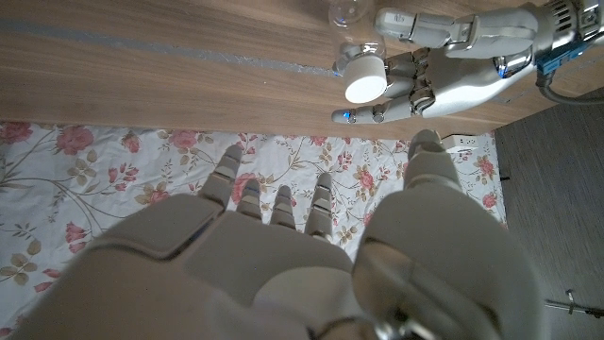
> So how far away from us is the medicine bottle at <364, 79> in this picture?
about 170 millimetres
> So how far away from us is the surface at <261, 178> in this picture?
about 575 millimetres
> So how far away from us is the surface at <465, 78> in this picture?
about 199 millimetres
> So how far away from us is the surface at <343, 191> in this picture?
about 656 millimetres
> So how far away from us is the surface at <152, 169> in this picture?
about 490 millimetres
> So how far away from us is the surface at <295, 129> in this picture?
about 586 millimetres
